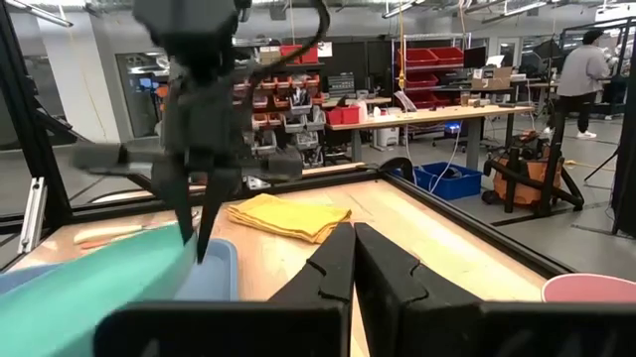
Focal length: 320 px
Operator: L/R offset to the yellow napkin seen at column 294, row 219 from the tips?
Robot: 54 mm left
